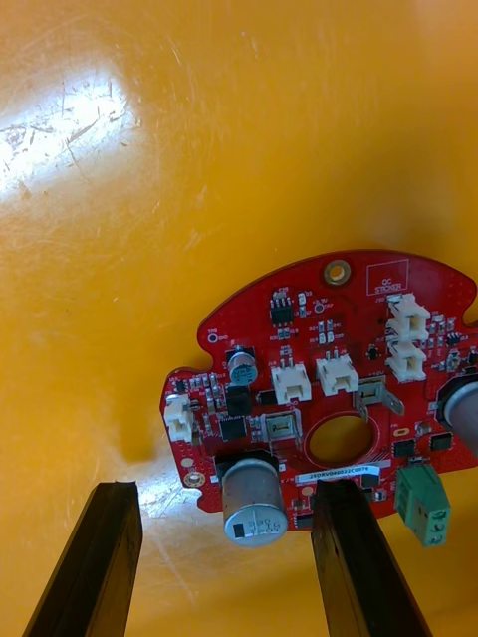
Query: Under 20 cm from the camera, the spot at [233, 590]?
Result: Yes
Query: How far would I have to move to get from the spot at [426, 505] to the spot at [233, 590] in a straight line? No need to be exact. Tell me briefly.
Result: The distance is about 7 cm.
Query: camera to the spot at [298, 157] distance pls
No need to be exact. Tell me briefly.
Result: Roughly 9 cm.
